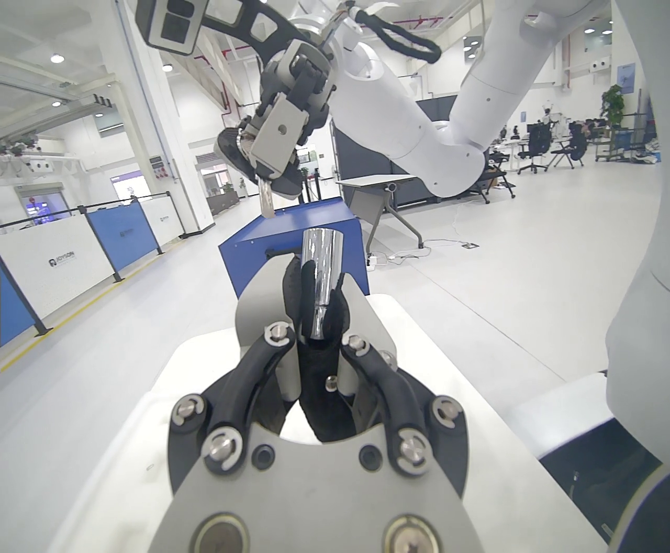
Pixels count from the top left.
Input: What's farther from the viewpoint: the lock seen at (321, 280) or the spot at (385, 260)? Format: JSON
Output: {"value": "spot at (385, 260)"}
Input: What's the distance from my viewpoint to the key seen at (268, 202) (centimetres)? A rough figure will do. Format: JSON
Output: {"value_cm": 15}
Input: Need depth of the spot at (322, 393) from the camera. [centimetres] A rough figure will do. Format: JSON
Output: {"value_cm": 11}
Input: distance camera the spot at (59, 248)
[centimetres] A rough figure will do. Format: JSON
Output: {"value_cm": 301}
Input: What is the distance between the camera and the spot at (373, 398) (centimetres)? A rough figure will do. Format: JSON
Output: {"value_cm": 8}
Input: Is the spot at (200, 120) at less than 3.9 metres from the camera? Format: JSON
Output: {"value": false}
